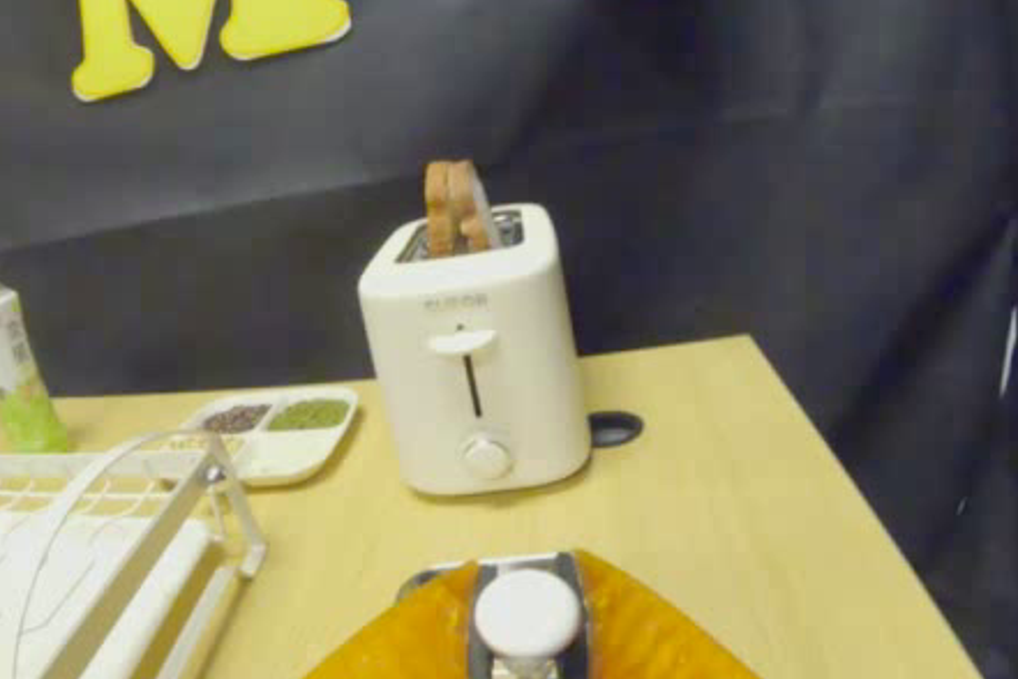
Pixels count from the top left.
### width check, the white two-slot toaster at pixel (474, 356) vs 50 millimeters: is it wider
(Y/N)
Y.

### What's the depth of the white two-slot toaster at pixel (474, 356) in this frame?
42.1 centimeters.

